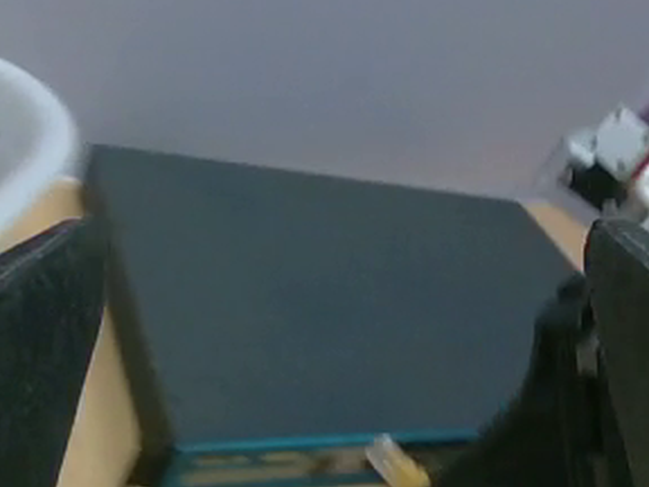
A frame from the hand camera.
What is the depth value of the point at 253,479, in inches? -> 20.2 in
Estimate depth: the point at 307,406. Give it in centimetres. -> 53.1 cm
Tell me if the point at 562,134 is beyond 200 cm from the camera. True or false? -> false
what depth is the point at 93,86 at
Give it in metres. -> 0.668 m
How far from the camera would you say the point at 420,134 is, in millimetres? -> 865 mm
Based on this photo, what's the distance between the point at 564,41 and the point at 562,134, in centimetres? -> 13.1 cm
